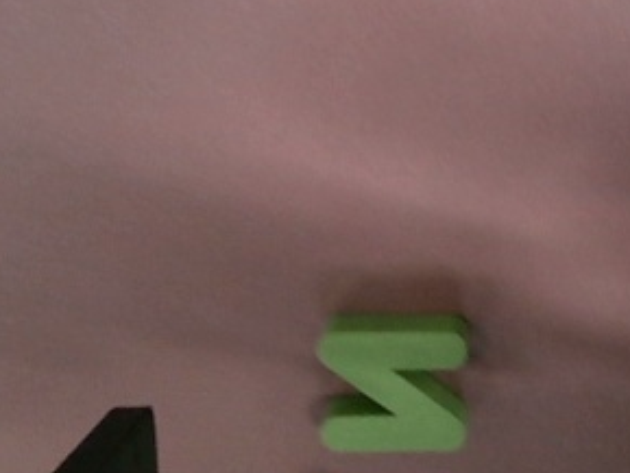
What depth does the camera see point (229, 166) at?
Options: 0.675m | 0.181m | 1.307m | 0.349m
0.181m
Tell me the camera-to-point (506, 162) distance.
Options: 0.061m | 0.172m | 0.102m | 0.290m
0.172m
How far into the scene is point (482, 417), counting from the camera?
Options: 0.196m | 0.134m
0.196m
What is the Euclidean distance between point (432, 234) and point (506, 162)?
0.022m
